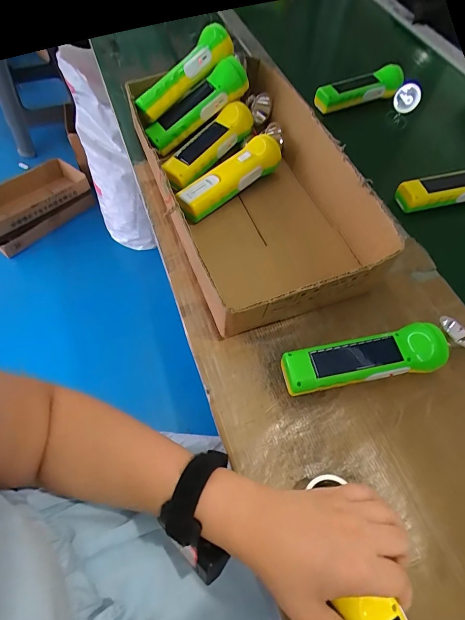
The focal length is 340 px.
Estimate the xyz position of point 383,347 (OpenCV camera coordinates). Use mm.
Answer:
(156, 39, 355)

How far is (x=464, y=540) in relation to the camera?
0.309 m

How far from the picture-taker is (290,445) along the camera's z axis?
33.5cm

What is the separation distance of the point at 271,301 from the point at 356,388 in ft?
0.440

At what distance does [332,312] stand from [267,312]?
0.325ft

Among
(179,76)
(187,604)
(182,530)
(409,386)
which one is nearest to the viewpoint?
(182,530)

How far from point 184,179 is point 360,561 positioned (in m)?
0.448

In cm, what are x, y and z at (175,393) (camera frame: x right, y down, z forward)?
(-28.2, 41.0, 168.3)

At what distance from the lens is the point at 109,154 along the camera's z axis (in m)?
1.174

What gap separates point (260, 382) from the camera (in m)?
0.366

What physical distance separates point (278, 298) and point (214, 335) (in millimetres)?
92

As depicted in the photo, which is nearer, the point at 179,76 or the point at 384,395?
the point at 384,395

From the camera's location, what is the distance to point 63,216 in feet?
4.322

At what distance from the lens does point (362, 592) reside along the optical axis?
0.760 feet

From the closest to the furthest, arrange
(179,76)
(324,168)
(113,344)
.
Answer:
(324,168) → (179,76) → (113,344)

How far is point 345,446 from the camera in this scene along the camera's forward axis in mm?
340

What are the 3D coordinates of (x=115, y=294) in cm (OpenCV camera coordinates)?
(-55.2, -7.1, 161.2)

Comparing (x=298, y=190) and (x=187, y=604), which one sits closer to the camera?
(x=187, y=604)

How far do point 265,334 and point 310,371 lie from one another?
0.247 feet

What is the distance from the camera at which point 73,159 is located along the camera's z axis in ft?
4.459

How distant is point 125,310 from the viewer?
164.7 cm

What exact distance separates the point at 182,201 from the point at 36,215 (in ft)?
3.295
